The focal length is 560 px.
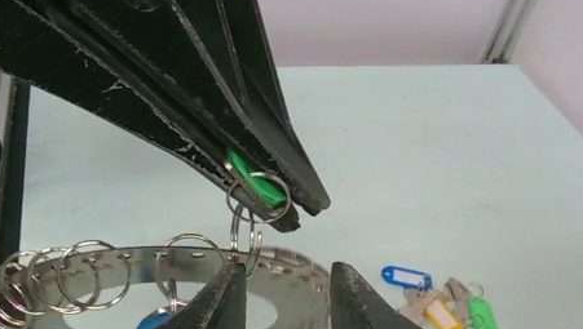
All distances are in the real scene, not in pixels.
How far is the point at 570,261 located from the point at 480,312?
0.476ft

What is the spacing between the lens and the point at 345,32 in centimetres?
84.6

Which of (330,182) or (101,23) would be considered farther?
(330,182)

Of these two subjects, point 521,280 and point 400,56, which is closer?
point 521,280

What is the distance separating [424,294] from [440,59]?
20.58 inches

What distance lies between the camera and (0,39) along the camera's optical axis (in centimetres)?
12.4

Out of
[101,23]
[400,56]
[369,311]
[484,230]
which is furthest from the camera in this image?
[400,56]

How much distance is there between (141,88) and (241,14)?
55 mm

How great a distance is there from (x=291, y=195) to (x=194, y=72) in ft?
0.146

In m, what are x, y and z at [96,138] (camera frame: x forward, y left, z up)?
(0.611, 0.213, 0.028)

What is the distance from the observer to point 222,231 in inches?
21.13

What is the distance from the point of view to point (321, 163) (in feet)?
2.091

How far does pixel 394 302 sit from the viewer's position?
50.3 centimetres

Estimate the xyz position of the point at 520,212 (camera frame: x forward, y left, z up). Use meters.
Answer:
(0.624, -0.258, -0.054)

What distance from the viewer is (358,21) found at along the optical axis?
2.759 feet

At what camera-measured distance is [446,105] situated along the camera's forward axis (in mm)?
768

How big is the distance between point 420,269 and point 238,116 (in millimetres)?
435

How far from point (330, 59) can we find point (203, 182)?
0.373 meters

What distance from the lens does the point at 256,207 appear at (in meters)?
0.158

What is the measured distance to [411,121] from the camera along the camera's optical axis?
72.7 centimetres

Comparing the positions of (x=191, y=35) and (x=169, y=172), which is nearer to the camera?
(x=191, y=35)

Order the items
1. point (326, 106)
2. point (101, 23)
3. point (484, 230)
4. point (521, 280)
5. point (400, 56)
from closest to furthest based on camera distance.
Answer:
point (101, 23) → point (521, 280) → point (484, 230) → point (326, 106) → point (400, 56)

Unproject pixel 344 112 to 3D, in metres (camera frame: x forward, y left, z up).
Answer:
(0.718, -0.067, 0.065)
